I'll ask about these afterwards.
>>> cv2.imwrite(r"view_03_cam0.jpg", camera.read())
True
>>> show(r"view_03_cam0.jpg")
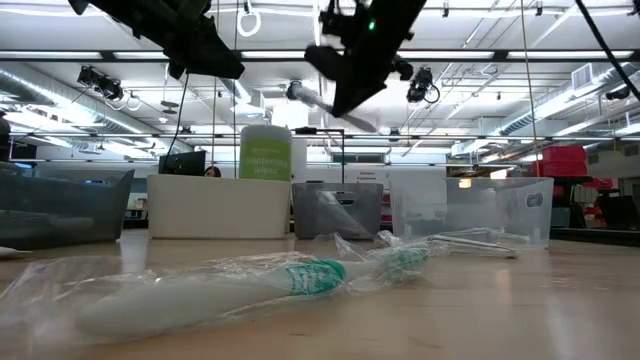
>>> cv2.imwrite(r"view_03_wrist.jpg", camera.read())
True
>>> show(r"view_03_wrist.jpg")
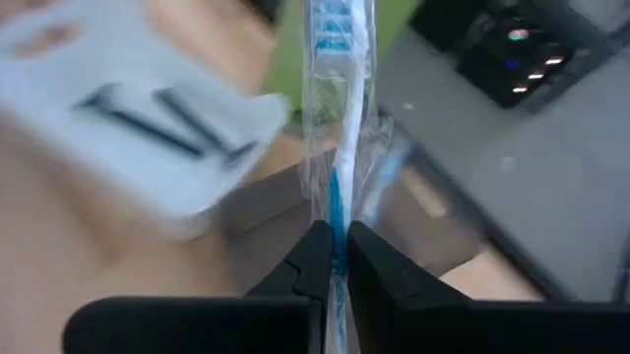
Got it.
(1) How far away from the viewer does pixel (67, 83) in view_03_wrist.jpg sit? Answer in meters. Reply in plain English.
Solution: Its depth is about 0.278 metres.
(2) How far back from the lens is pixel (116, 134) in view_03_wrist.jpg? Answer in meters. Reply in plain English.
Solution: It's roughly 0.291 metres from the lens.
